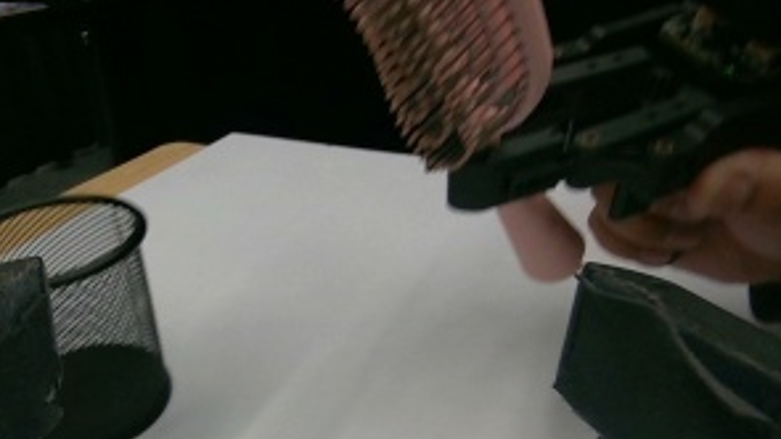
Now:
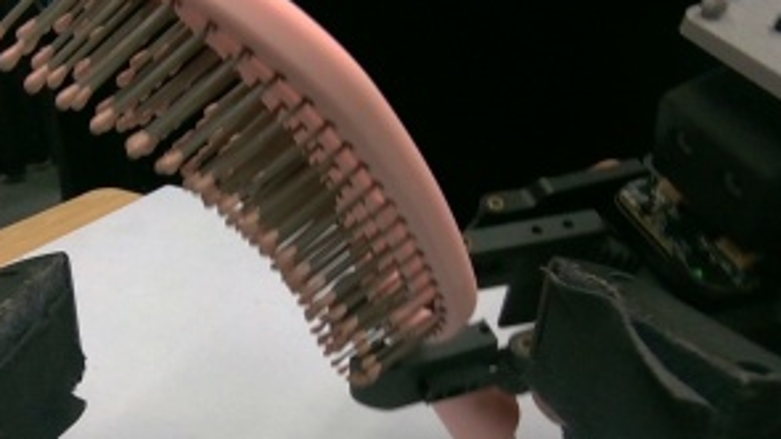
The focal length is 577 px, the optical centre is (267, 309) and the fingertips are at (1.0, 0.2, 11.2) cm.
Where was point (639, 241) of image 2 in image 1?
[679, 62]
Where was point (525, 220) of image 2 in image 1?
[582, 60]
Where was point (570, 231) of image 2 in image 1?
[620, 63]
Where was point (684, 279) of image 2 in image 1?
[717, 78]
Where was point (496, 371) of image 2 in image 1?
[566, 166]
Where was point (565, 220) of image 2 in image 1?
[615, 56]
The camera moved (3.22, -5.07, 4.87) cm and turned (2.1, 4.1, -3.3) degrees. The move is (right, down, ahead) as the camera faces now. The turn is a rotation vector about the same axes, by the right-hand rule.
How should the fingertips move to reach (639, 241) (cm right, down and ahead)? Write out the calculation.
Same point in image 1: (679, 62)
Lens distortion: small
With the camera's turn undone = (679, 62) rotated by (-2.1, -4.1, 3.3) degrees = (626, 119)
Parallax in y = 119 − 241 = -122 px
Pixels from centre = 119 − 309 = -190 px
Depth = (focal length × move down − pixels from centre × move ahead) / parallax = (577 × (-5.07) − (-190) × 4.87) / (-122) = (-2925.39 − (-925.3)) / (-122) = -2000.09 / (-122) = 16.4 cm
Right of the camera = (x − centre x) × depth / focal length = (639 − 267) × 16.4 / 577 = 10.6 cm
Down from the camera = (y − centre y) × depth / focal length = (241 − 309) × 16.4 / 577 = -1.9 cm
From the fingertips = (right, down, depth) − fingertips = (10.6, -1.9, 16.4) − (1.0, 0.2, 11.2) = (9.6, -2.1, 5.2) cm
Is that point where the fingertips would close? no
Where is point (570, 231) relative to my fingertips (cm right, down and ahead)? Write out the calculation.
Same point in image 1: (620, 63)
Lens distortion: small
With the camera's turn undone = (620, 63) rotated by (-2.1, -4.1, 3.3) degrees = (573, 115)
Parallax in y = 115 − 231 = -116 px
Pixels from centre = 115 − 309 = -194 px
Depth = (focal length × move down − pixels from centre × move ahead) / parallax = (577 × (-5.07) − (-194) × 4.87) / (-116) = (-2925.39 − (-944.78)) / (-116) = -1980.61 / (-116) = 17.1 cm
Right of the camera = (x − centre x) × depth / focal length = (570 − 267) × 17.1 / 577 = 9.0 cm
Down from the camera = (y − centre y) × depth / focal length = (231 − 309) × 17.1 / 577 = -2.3 cm
From the fingertips = (right, down, depth) − fingertips = (9.0, -2.3, 17.1) − (1.0, 0.2, 11.2) = (8.0, -2.5, 5.9) cm
Is that point where the fingertips would close? no
